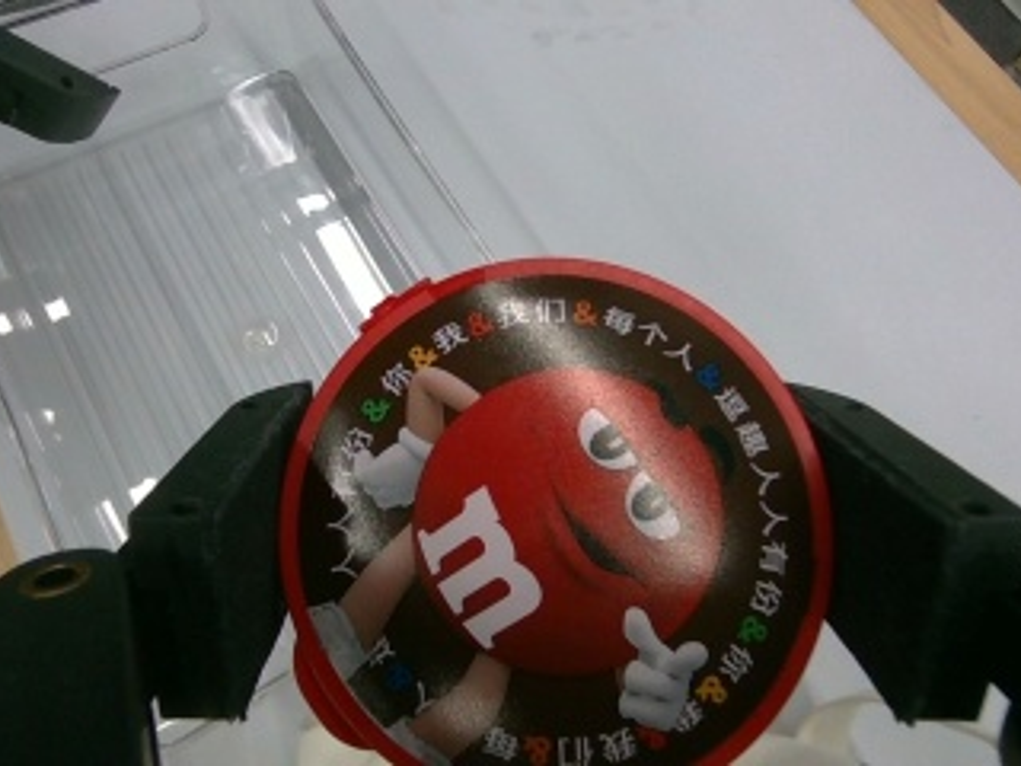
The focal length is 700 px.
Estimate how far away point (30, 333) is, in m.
0.284
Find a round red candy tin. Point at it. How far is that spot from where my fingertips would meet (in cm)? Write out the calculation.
Where the fingertips would meet: pixel (538, 422), depth: about 11.2 cm
Round red candy tin: pixel (556, 553), depth: about 7.1 cm
Forward = object depth - fingertip depth = 7.1 - 11.2 = -4.1 cm
Right of the fingertips: about -0.1 cm
Down from the fingertips: about 1.1 cm
Total distance = sqrt(forward^2 + right^2 + down^2) = sqrt((-4.1)^2 + (-0.1)^2 + 1.1^2) = 4.2 cm
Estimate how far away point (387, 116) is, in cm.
34.0
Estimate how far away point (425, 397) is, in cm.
7.2
